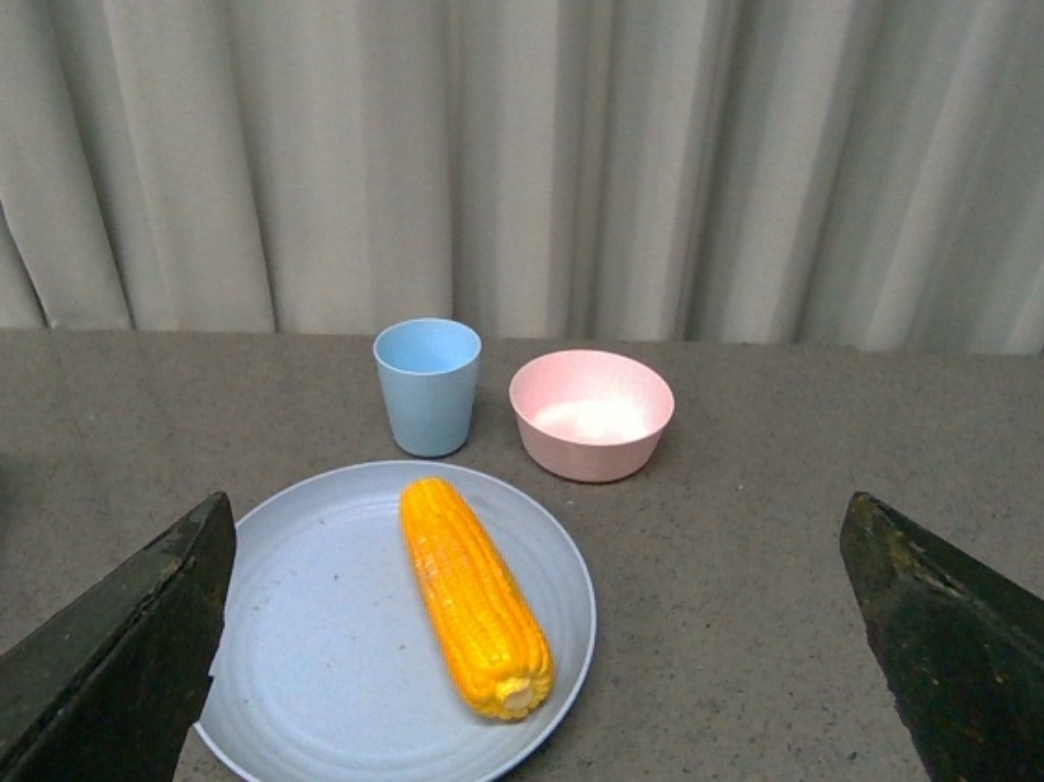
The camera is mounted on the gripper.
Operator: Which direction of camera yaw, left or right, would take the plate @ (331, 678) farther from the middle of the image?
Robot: Right
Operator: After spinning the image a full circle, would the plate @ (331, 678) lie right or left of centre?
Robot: Left
